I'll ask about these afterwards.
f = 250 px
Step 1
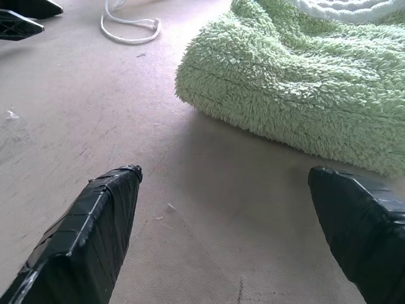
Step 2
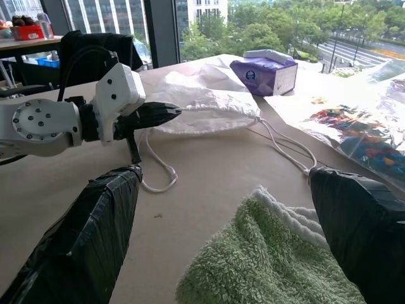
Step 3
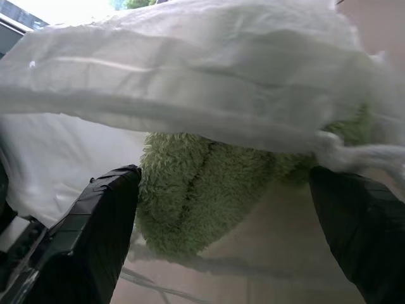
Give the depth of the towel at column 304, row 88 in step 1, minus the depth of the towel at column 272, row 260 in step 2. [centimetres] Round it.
-7 cm
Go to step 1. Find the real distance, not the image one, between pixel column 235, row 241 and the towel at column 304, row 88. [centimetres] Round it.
approx. 7 cm
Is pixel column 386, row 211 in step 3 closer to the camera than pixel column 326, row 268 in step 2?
yes
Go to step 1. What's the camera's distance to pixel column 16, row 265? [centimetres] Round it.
approx. 10 cm
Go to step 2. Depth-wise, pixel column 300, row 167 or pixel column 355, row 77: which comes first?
pixel column 300, row 167
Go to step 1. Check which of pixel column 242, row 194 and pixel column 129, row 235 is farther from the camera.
pixel column 242, row 194
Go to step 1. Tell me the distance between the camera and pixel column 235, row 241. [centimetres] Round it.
approx. 10 cm
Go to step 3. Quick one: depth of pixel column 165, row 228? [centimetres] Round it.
approx. 10 cm
